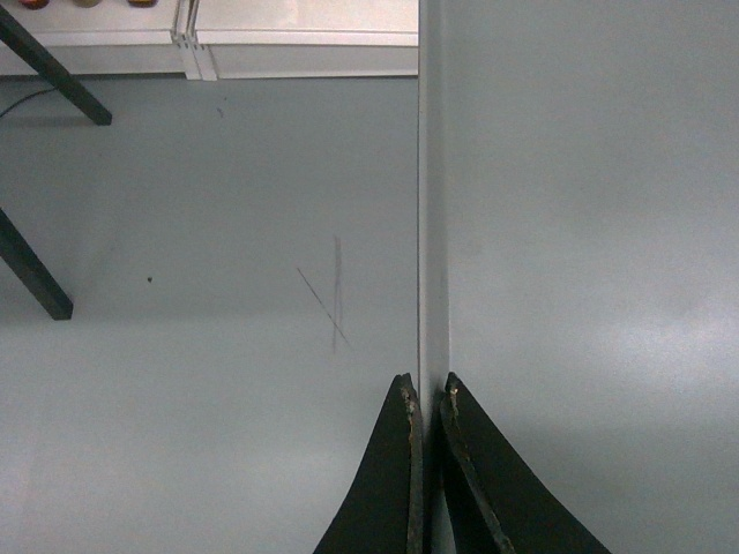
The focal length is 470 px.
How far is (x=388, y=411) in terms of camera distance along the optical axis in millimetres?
82

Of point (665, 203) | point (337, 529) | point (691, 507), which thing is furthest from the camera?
point (665, 203)

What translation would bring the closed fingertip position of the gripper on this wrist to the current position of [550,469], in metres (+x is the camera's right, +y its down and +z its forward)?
(0.028, 0.017, 0.002)

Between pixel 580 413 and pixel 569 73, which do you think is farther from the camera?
pixel 569 73

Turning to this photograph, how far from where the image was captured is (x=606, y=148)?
0.426ft

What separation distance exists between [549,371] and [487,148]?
0.202 ft

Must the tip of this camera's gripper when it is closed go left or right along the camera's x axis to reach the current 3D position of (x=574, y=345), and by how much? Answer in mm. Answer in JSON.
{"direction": "right", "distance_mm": 37}

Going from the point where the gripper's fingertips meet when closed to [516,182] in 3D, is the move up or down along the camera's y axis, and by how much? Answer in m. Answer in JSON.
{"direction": "up", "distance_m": 0.051}

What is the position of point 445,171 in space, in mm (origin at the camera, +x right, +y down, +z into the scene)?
(17, -31, 125)

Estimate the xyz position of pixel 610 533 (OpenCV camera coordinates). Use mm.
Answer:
(47, 51, 97)

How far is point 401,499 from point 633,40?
0.15 meters

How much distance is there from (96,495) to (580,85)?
3.346 feet

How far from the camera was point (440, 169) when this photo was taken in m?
0.12

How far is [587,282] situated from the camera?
117 mm

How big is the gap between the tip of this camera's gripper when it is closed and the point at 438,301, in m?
0.02

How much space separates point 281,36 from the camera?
115.4 cm

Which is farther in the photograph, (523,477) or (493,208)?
(493,208)

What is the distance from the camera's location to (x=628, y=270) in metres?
0.12

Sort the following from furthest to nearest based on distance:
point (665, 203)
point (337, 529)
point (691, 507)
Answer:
point (665, 203) → point (691, 507) → point (337, 529)

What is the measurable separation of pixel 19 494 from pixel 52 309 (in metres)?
0.34

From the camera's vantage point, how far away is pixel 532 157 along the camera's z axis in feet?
0.42

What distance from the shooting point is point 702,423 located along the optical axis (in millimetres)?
106

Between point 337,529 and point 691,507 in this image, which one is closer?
point 337,529

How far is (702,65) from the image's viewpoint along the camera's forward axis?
5.40 inches

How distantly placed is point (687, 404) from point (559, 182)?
63 mm

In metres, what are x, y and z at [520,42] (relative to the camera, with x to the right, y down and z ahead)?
(0.041, -0.073, 0.139)

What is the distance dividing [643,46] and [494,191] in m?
0.07
